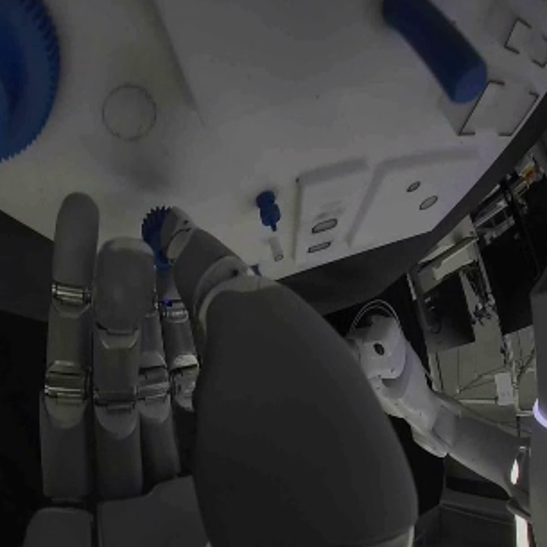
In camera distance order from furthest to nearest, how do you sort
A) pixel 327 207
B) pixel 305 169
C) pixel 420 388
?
pixel 420 388, pixel 327 207, pixel 305 169

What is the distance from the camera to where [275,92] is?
9.0cm

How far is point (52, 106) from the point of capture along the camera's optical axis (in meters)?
0.061

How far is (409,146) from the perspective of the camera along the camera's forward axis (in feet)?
0.531

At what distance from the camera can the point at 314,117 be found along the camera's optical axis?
0.125m

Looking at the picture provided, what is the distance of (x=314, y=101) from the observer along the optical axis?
11.5 cm

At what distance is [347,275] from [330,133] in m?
0.302

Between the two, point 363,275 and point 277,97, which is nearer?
point 277,97

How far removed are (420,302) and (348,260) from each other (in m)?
1.419

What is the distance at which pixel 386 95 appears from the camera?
0.120m

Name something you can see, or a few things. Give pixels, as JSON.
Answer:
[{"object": "blue peg", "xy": [434, 38]}, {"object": "small blue gear", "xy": [162, 228]}]

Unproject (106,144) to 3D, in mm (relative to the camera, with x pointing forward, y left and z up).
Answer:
(88, 72, 52)

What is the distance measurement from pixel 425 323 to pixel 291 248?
1.538 m

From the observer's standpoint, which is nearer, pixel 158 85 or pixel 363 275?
pixel 158 85

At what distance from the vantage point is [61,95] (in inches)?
2.39

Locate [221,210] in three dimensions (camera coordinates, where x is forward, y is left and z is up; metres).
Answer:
(0.166, 0.035, 0.036)

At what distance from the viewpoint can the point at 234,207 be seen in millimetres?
168

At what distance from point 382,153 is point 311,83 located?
9.6 cm
